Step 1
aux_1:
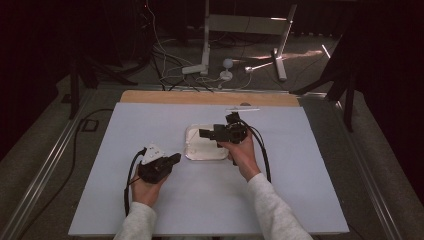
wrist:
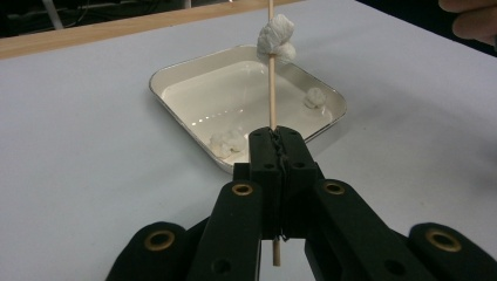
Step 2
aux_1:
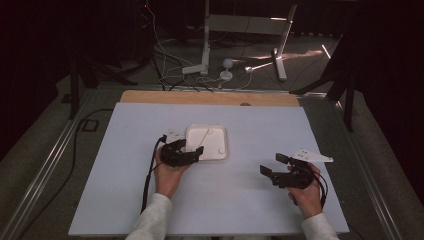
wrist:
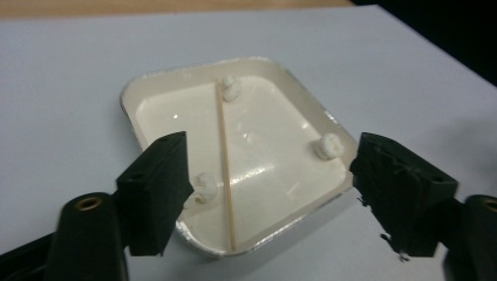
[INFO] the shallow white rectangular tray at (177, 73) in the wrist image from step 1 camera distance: 0.262 meters
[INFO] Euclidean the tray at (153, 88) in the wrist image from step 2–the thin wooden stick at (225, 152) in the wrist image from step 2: 0.080 meters
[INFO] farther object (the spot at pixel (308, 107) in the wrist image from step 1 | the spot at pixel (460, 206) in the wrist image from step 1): the spot at pixel (308, 107) in the wrist image from step 1
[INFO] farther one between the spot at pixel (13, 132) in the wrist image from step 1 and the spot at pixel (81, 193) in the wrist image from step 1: the spot at pixel (13, 132) in the wrist image from step 1
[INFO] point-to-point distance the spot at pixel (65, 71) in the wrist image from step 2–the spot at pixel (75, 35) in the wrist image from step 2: 0.053 meters
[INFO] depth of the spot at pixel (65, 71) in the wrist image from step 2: 0.204 meters
